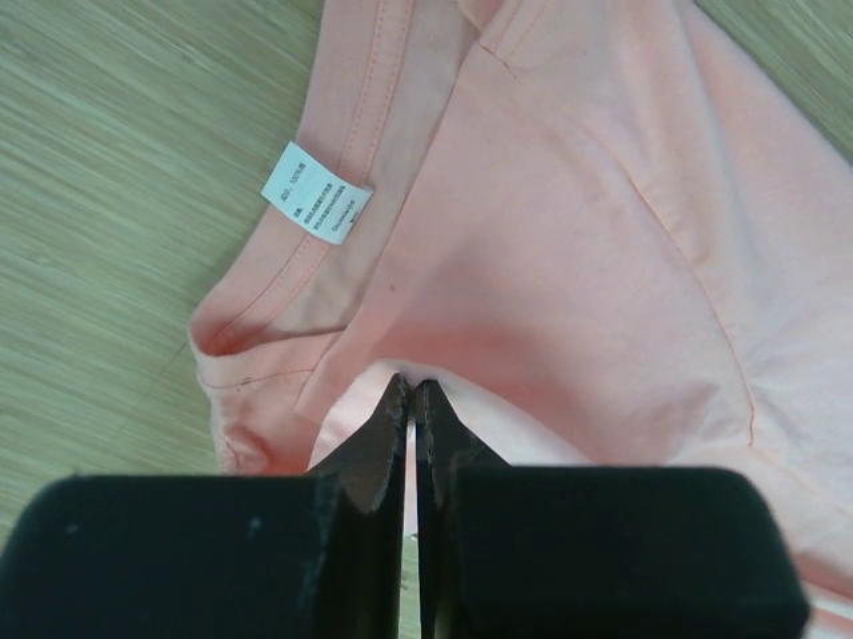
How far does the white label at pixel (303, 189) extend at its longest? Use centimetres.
3.4 cm
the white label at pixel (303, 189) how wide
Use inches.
0.9 in
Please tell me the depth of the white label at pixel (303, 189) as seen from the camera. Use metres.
0.187 m
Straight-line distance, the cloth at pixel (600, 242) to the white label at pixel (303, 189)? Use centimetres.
11.9 cm
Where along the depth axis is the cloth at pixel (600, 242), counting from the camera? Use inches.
8.4 in
